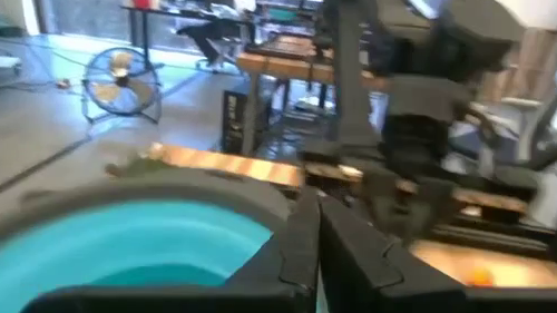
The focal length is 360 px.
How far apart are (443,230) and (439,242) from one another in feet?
0.070

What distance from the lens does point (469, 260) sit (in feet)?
1.749

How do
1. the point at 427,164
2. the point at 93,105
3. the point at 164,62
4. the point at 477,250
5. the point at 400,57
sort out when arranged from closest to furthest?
the point at 427,164 < the point at 400,57 < the point at 477,250 < the point at 93,105 < the point at 164,62

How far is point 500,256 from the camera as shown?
1.794 ft

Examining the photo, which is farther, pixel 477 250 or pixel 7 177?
pixel 7 177

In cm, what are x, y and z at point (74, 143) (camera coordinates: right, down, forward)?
(-142.3, -9.4, 253.9)

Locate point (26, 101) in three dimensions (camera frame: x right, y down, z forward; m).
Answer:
(-2.172, -0.471, 3.135)

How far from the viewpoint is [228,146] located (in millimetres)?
2523

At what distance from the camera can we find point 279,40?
215.5 centimetres

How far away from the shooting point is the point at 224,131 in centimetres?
251.3

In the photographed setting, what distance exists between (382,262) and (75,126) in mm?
3149

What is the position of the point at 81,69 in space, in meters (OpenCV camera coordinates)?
(-2.086, -0.924, 3.849)

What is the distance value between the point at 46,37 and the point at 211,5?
2.382 meters

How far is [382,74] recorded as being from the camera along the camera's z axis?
0.368m

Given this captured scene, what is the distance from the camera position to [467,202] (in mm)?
281

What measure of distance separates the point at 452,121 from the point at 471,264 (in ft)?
1.189

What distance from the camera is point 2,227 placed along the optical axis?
0.661ft

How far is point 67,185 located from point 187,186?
2.169m

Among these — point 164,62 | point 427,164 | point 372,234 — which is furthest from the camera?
point 164,62

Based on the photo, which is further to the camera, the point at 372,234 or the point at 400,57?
the point at 400,57

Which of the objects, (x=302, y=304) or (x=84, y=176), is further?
(x=84, y=176)

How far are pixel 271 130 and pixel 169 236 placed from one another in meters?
2.319

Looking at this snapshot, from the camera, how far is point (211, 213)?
254 mm
